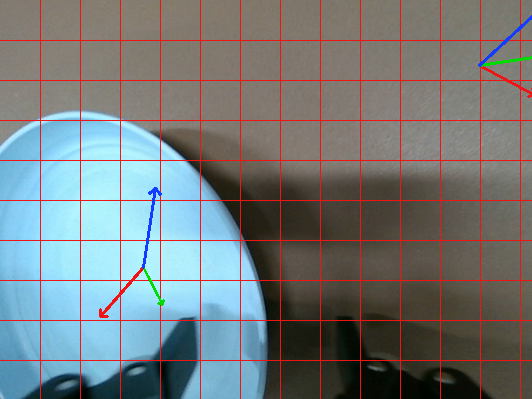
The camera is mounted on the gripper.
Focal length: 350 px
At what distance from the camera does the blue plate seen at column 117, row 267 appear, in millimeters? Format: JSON {"answer_mm": 200}
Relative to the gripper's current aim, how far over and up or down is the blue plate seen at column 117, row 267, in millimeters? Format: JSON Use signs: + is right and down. {"right_mm": -88, "down_mm": -19}
